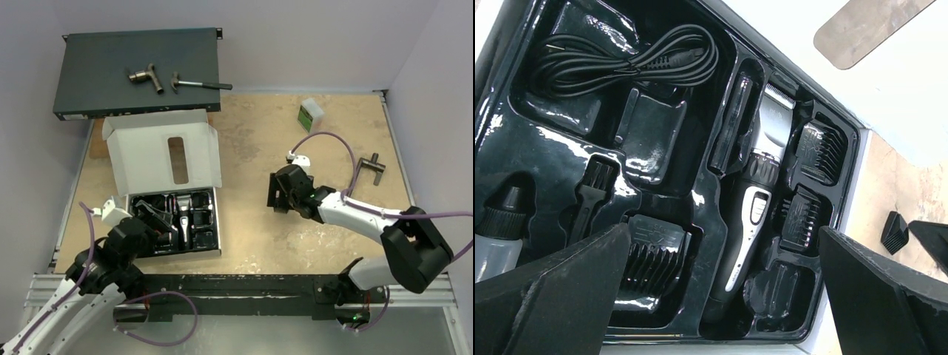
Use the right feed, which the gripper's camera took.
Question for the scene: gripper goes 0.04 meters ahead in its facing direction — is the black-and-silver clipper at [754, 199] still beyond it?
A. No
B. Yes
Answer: B. Yes
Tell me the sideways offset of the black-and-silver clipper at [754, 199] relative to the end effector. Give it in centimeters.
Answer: 1.8 centimeters right.
